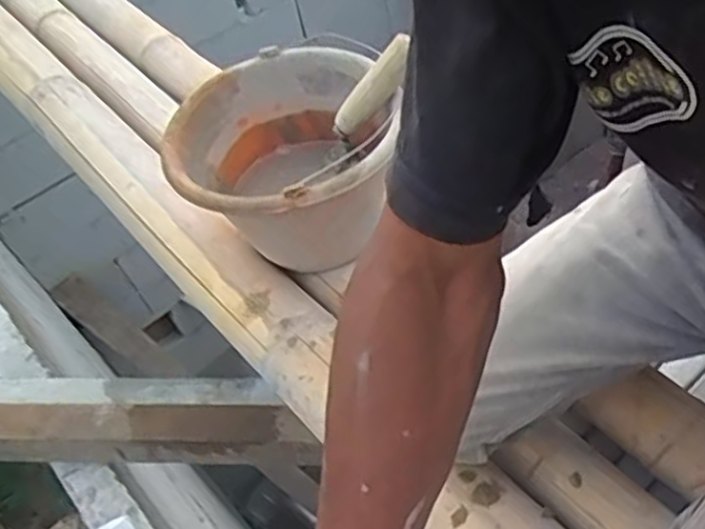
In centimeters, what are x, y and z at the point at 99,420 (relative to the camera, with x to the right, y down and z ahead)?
(-31.6, 19.8, 95.6)

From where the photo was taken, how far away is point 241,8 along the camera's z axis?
2743 mm

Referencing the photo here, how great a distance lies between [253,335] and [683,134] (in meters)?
0.554

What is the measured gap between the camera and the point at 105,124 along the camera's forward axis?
1105 mm

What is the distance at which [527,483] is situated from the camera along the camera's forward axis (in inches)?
26.20

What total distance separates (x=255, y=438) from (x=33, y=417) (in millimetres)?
293

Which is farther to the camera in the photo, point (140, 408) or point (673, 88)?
point (140, 408)

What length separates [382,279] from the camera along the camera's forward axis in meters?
0.336

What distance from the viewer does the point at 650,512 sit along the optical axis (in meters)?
0.623

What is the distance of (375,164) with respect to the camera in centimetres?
72.3

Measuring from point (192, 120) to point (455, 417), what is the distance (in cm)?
57.4

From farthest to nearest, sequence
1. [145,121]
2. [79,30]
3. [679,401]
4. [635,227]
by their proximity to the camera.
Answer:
[79,30]
[145,121]
[679,401]
[635,227]

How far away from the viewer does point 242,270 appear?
33.34 inches

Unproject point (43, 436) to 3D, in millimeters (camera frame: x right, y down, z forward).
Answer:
(-383, 214, 954)

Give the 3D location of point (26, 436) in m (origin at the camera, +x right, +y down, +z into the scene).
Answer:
(-0.404, 0.215, 0.958)

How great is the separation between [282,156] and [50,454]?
0.479 meters

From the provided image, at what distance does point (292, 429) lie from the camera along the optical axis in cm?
90.9

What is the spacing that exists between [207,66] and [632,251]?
0.947m

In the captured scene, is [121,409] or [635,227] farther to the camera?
[121,409]

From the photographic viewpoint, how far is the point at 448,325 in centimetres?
34.3

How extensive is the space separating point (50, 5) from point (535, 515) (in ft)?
4.353

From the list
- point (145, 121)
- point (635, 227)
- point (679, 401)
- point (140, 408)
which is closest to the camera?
point (635, 227)

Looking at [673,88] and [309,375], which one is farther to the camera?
[309,375]
